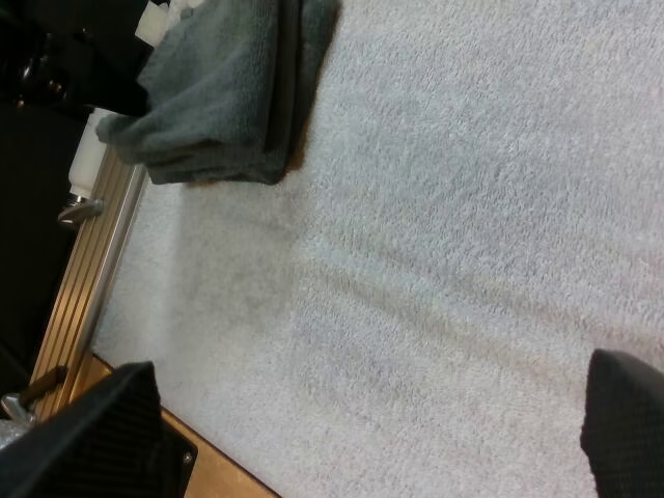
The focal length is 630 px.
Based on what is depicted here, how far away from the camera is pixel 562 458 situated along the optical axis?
31.3 cm

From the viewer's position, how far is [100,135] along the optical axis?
54.3 centimetres

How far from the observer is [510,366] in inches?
13.44

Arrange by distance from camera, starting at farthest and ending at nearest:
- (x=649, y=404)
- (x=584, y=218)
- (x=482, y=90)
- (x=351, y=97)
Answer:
(x=351, y=97)
(x=482, y=90)
(x=584, y=218)
(x=649, y=404)

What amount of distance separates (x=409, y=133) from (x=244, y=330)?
0.662ft

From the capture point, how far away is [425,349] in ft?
1.250

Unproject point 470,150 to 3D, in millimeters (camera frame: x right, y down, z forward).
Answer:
(81, -67, 392)

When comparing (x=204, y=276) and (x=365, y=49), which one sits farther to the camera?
(x=204, y=276)

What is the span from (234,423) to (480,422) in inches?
8.38

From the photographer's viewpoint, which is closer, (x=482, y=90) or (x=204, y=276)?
(x=482, y=90)

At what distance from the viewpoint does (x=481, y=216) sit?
14.78 inches

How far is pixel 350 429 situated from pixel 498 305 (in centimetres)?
12.8

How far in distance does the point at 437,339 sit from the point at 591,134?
0.143m

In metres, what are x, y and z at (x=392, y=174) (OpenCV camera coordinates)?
(0.036, -0.058, 0.431)

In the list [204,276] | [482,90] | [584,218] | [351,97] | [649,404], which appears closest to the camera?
[649,404]

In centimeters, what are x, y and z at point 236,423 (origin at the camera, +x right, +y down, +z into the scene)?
(-7.9, 12.6, 48.4)

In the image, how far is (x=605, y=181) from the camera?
33.0 centimetres

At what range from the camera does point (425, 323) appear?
0.384 meters

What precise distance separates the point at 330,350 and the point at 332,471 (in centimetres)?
7.8

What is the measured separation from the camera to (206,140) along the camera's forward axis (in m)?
0.474

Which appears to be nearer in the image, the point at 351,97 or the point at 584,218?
the point at 584,218

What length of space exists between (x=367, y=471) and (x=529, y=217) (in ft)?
0.595

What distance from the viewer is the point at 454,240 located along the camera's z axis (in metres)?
0.384
